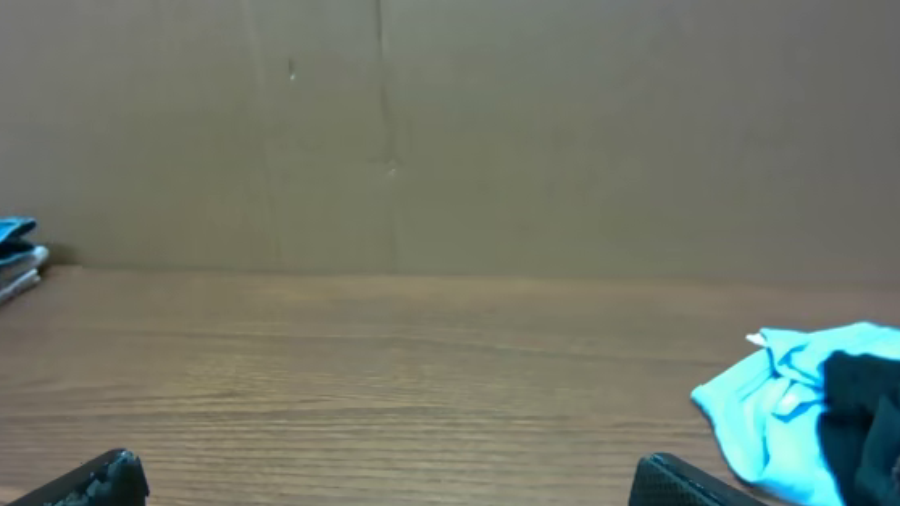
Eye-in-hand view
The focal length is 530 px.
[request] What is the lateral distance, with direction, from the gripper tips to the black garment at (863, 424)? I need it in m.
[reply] 0.305 m to the right
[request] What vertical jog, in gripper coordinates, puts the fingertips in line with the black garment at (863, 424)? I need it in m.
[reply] 0.148 m down
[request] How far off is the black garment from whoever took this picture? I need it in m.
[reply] 0.334 m
